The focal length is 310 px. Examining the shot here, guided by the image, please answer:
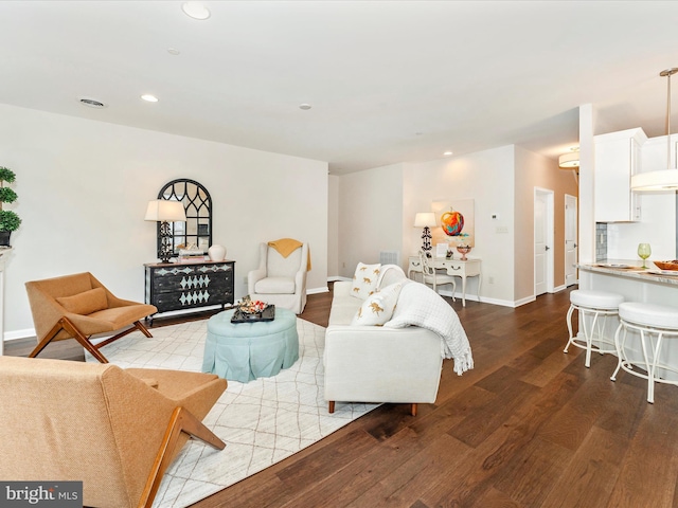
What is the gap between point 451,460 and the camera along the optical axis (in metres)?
1.70

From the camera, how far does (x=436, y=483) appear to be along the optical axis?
1545mm

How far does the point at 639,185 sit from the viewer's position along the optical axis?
2.79 m

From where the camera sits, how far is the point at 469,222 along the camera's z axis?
570 cm

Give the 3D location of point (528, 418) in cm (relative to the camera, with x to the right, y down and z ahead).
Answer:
(126, 110, 209)

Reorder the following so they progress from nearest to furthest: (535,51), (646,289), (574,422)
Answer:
(574,422), (535,51), (646,289)

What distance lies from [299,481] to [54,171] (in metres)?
4.48

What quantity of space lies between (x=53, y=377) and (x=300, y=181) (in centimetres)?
534

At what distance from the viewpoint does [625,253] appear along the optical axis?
3.75 metres

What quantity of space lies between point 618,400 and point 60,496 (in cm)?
328

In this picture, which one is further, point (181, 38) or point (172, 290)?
point (172, 290)

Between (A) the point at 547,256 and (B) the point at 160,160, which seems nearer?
(B) the point at 160,160

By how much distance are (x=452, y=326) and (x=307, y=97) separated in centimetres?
268

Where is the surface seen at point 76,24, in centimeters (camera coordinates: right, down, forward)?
(-179, -157, 214)

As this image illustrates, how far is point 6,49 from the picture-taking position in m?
2.42

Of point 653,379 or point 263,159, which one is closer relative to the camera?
point 653,379

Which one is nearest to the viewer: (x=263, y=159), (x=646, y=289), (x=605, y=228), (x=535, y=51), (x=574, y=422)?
(x=574, y=422)

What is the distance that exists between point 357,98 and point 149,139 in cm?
306

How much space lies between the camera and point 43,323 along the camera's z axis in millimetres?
2826

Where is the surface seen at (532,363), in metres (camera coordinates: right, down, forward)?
(1.83, 1.04, 2.96)

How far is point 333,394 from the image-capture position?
202 cm

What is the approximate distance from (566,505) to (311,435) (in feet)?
4.23

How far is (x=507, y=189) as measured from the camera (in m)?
5.14
